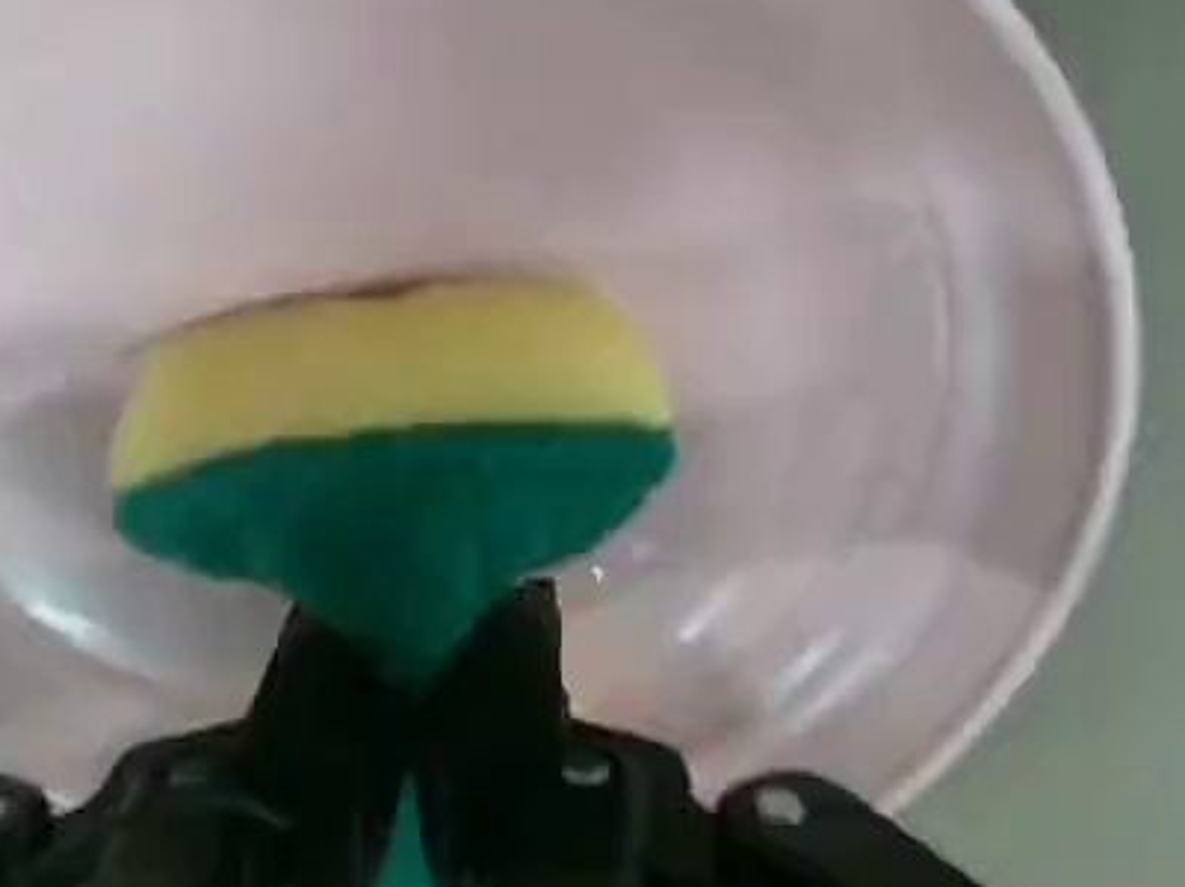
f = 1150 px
Prompt: Please work out how wide the sponge seen at (394, 447) is. Use a full sentence.
Response: A grasp on the sponge seen at (394, 447) requires a jaw opening of about 2.3 inches.

Prompt: I want to know how far the sponge seen at (394, 447) is from the pink plate seen at (784, 152). Reply in plain English.
Response: Straight-line distance, the sponge seen at (394, 447) to the pink plate seen at (784, 152): 2.3 inches.

